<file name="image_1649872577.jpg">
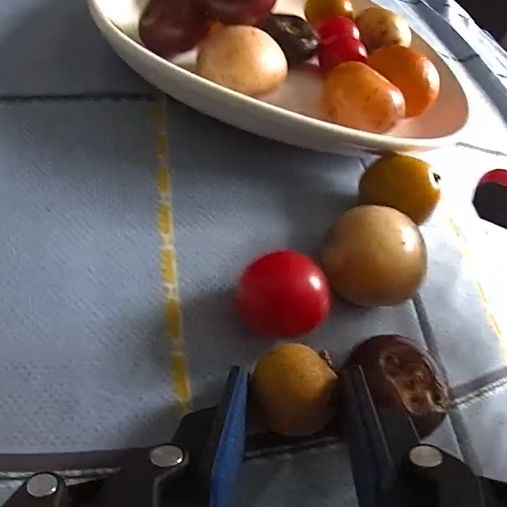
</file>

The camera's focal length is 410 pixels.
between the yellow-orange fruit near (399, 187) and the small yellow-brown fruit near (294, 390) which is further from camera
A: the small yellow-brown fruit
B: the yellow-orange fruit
B
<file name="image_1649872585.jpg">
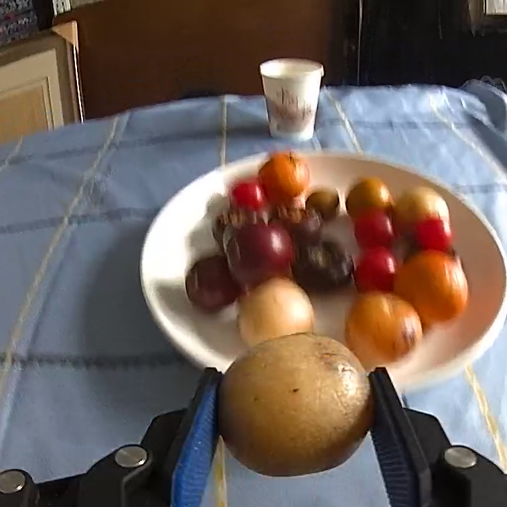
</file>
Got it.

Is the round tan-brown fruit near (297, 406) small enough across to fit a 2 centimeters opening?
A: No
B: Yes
A
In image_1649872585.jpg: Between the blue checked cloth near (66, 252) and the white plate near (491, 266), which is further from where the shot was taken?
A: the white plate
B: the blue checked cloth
B
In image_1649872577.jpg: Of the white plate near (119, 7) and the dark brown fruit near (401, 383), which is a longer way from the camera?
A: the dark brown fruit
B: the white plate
B
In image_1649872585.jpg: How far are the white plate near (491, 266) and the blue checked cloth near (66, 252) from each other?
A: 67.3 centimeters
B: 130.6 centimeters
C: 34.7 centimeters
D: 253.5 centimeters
C
